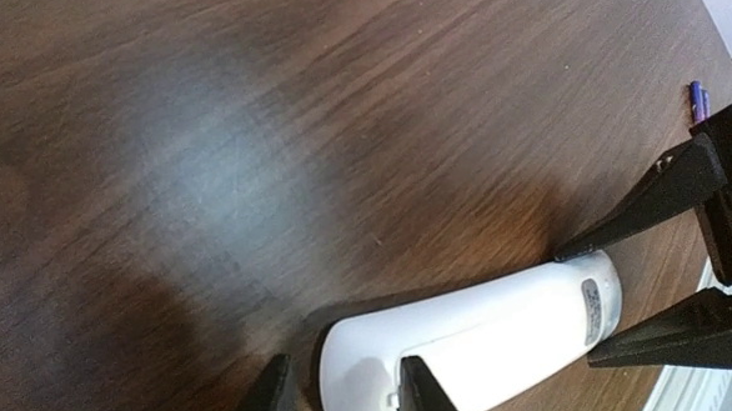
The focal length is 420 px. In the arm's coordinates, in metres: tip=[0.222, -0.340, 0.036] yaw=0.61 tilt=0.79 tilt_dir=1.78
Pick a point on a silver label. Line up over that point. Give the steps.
Silver label: at (588, 286)
Going straight down, the gripper lands at: (318, 358)
Offset right in the picture ≈ 0.107 m
Offset up in the picture ≈ 0.017 m
Picture right, in the arm's axes = (cos(yaw), sin(yaw)) = (cos(0.61), sin(0.61)) = (0.820, 0.573)
Picture up, in the arm's axes = (-sin(yaw), cos(yaw)) = (-0.573, 0.820)
Move = offset right · picture right + offset up · picture up = 0.107 · (0.820, 0.573) + 0.017 · (-0.573, 0.820) = (0.078, 0.075) m
New position = tip + move = (0.222, -0.340) + (0.078, 0.075) = (0.300, -0.265) m
Length of the move = √(0.078² + 0.075²) = 0.108 m
Lined up before the move (within 0.02 m)? 0.108 ≥ 0.02, so no
